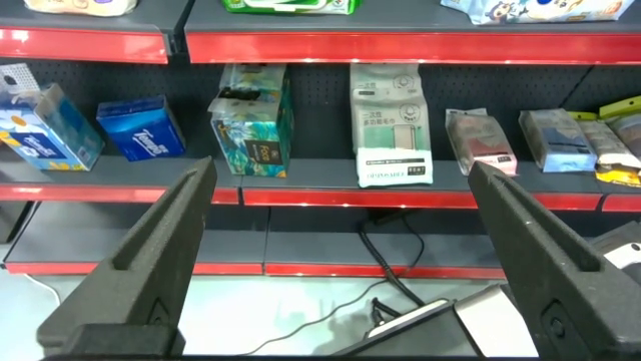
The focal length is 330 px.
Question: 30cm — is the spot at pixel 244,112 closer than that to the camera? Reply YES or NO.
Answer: NO.

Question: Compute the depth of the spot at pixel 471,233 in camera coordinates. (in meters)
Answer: Roughly 1.171m.

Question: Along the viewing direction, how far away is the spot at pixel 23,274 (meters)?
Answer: Roughly 1.421m.

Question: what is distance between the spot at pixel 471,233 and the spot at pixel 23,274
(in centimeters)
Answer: Roughly 184.2cm.

